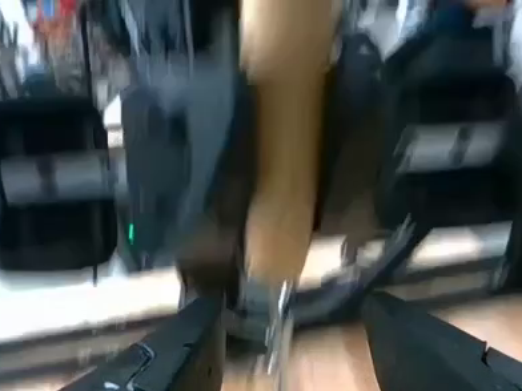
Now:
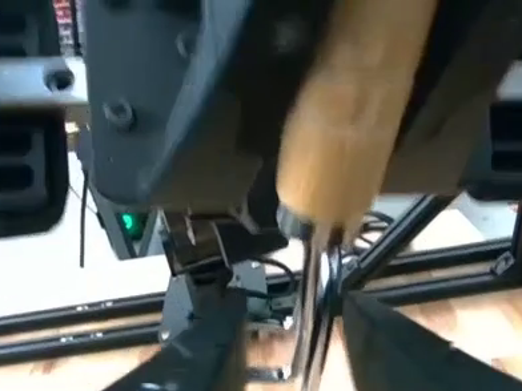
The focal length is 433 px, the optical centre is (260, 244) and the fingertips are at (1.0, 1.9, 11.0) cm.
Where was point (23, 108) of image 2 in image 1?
[89, 199]
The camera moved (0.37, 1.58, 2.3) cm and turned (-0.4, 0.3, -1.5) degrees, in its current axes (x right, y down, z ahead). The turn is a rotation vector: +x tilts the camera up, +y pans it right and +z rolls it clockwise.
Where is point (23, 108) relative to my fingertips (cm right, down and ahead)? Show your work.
Same point in image 1: (89, 199)
Lens distortion: small
With the camera's turn undone = (89, 199) rotated by (0.4, -0.3, 1.5) degrees = (88, 191)
Disparity in y = 191 - 108 = 83 px
Pixels from centre = 191 - 244 = -53 px
Depth = (focal length · move down - pixels from centre · move ahead) / disparity = (433 · 1.58 - (-53) · 2.3) / 83 = (684.14 - (-121.9)) / 83 = 806.04 / 83 = 9.7 cm
Right of the camera = (x - centre x) · depth / focal length = (23 - 260) · 9.7 / 433 = -5.3 cm
Down from the camera = (y - centre y) · depth / focal length = (108 - 244) · 9.7 / 433 = -3.0 cm
From the fingertips = (right, down, depth) - fingertips = (-5.3, -3.0, 9.7) - (1.0, 1.9, 11.0) = (-6.3, -4.9, -1.3) cm
If I closed now, would that point be between the fingertips? no
